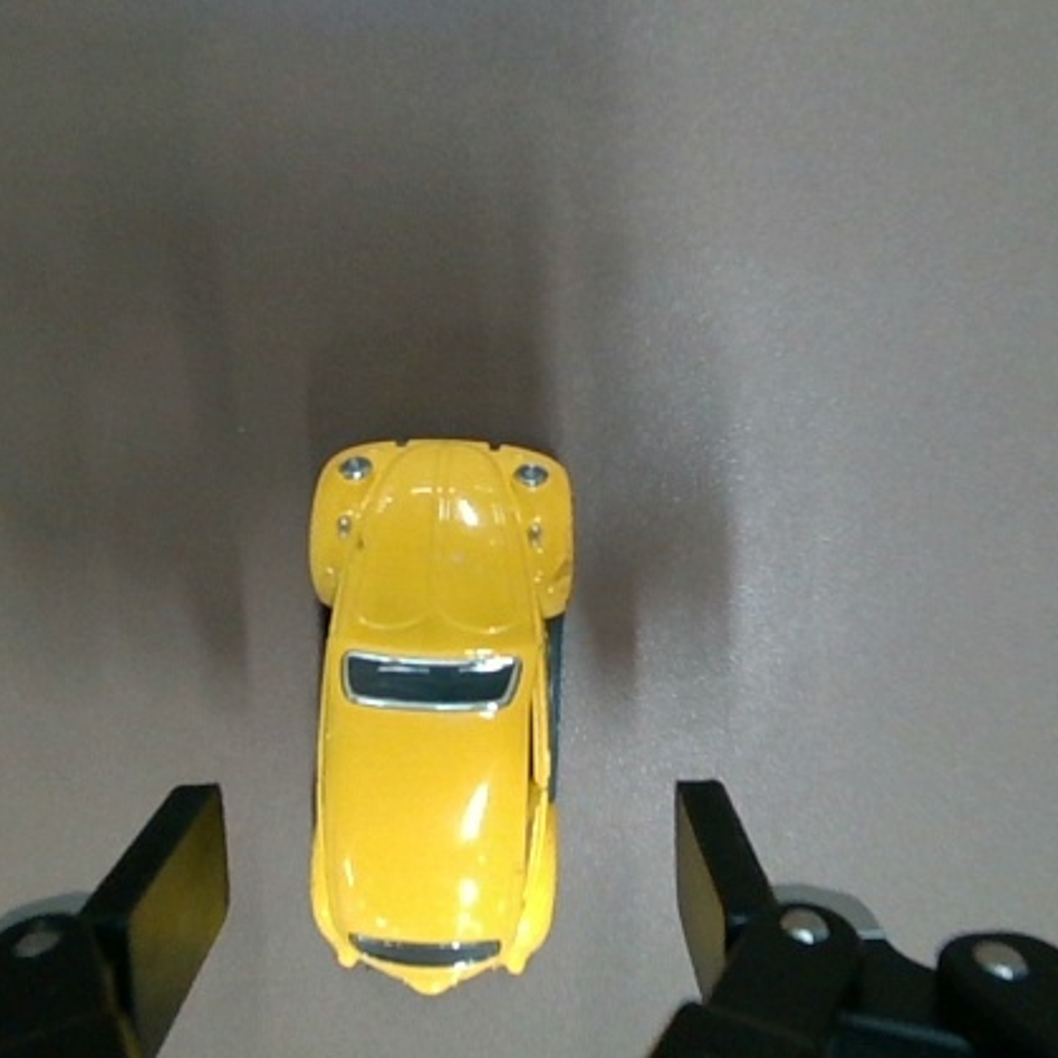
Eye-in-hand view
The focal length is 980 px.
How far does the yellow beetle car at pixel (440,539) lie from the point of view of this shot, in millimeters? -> approx. 150 mm
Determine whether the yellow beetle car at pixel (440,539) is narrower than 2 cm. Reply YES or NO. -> NO
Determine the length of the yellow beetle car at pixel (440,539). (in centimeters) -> approx. 8.9 cm
